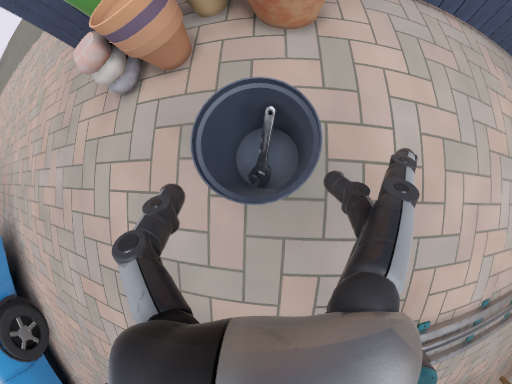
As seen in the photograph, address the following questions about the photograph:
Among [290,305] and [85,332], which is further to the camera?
[85,332]

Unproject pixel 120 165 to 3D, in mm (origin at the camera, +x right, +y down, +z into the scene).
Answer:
(-482, -94, 601)

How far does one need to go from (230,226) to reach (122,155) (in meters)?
0.466

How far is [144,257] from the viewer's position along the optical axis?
0.077 m

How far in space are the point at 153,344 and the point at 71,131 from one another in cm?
113.8

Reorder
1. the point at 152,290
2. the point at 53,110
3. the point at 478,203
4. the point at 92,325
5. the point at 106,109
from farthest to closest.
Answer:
the point at 53,110 → the point at 92,325 → the point at 106,109 → the point at 478,203 → the point at 152,290

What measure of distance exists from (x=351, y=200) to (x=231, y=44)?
667 millimetres

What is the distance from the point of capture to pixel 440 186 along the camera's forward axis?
44.0 cm

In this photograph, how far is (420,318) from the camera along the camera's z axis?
17.45 inches

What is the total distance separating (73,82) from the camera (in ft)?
2.235

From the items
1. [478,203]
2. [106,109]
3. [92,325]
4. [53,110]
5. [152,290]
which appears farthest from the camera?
[53,110]

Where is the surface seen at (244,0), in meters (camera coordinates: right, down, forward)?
(-0.045, -0.741, 0.529)

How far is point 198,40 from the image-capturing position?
1.822ft

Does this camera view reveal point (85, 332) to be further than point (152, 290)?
Yes

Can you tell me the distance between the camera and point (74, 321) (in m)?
0.711

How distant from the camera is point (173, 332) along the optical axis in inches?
1.39

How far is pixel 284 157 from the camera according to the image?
0.514 metres

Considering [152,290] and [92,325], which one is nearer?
[152,290]

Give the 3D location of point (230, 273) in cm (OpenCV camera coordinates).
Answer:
(-7.3, 23.3, 54.1)

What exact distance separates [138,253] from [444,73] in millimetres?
951

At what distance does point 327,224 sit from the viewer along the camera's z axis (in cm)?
50.0

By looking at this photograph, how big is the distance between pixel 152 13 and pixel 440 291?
1191 millimetres

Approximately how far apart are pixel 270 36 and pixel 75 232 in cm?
113.3
